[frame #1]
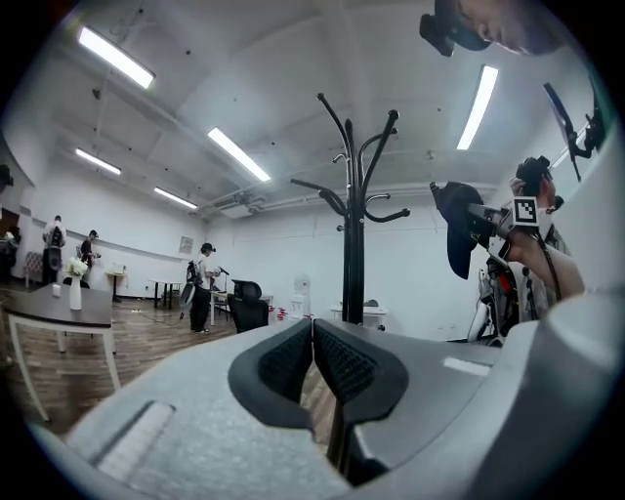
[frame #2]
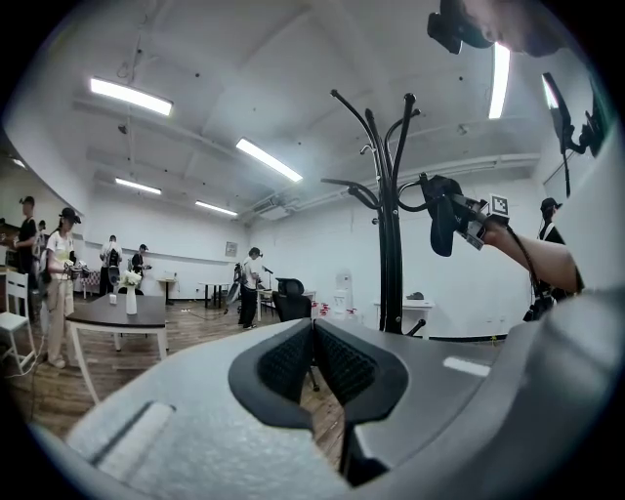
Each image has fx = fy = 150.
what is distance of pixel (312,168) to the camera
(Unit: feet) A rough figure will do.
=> 11 ft
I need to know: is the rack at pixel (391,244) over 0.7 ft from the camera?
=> yes
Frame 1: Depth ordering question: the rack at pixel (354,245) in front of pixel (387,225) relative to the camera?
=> yes
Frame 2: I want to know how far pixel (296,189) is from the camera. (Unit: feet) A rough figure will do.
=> 12 ft
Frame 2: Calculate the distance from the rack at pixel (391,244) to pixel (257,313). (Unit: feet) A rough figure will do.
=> 13 ft
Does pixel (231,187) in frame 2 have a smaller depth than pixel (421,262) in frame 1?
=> no
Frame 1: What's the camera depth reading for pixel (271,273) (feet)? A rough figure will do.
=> 11 ft
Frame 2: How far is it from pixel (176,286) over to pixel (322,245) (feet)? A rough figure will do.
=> 15 ft
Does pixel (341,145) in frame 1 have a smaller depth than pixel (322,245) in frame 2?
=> yes
